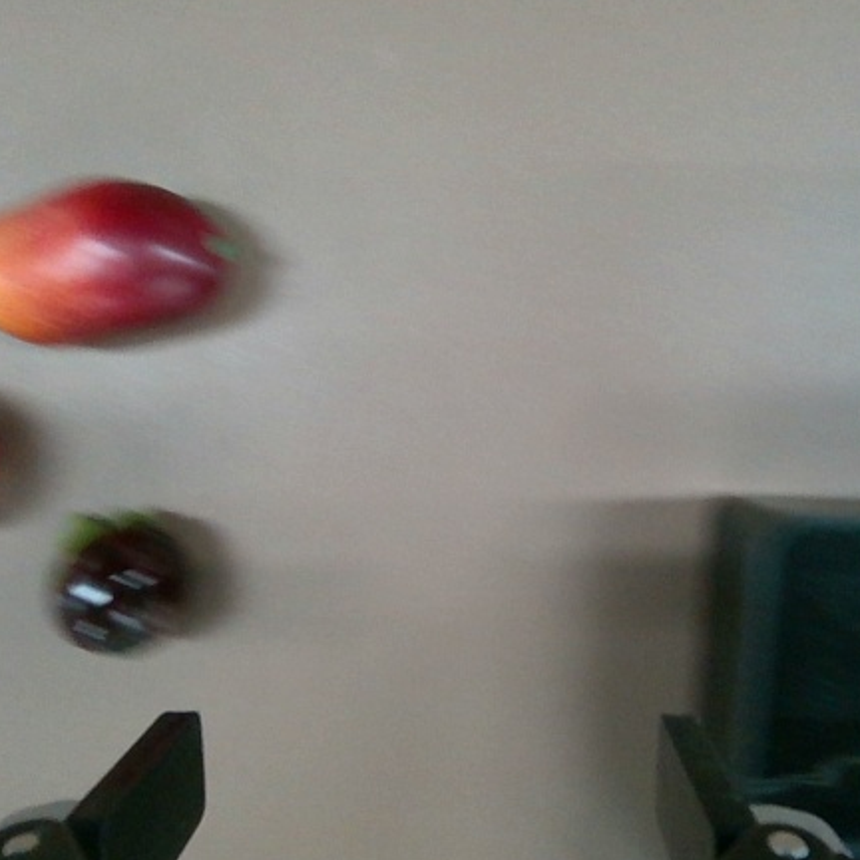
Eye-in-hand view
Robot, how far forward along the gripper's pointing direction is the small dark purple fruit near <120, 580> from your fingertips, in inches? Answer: 6.6 in
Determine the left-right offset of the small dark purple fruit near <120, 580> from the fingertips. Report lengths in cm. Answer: 14.4 cm left
